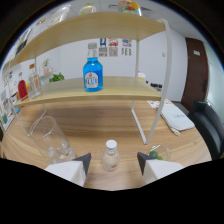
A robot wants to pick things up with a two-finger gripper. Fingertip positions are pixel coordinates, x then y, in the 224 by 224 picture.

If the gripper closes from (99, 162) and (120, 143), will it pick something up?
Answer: Yes

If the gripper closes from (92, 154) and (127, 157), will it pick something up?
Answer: Yes

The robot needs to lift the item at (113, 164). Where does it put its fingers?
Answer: [[100, 145], [120, 162]]

